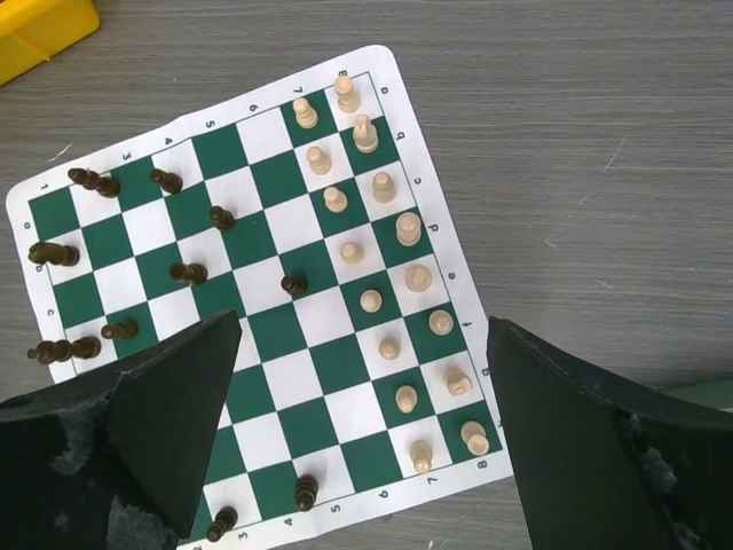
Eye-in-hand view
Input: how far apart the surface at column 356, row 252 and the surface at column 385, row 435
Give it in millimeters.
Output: Around 134 mm.
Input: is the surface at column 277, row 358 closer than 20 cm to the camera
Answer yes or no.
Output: No.
